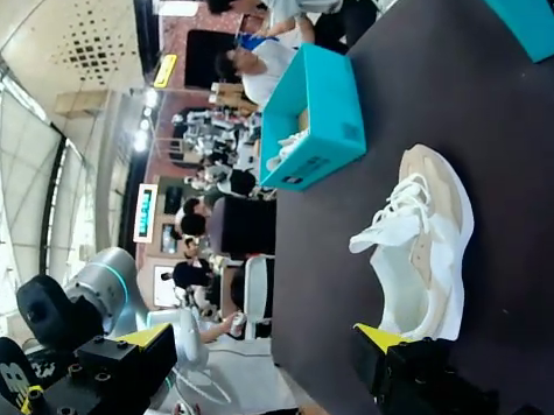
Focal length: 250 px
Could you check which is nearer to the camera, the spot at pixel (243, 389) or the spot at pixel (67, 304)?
the spot at pixel (67, 304)
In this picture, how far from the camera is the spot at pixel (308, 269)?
71.2 centimetres
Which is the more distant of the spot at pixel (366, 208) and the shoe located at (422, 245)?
the spot at pixel (366, 208)
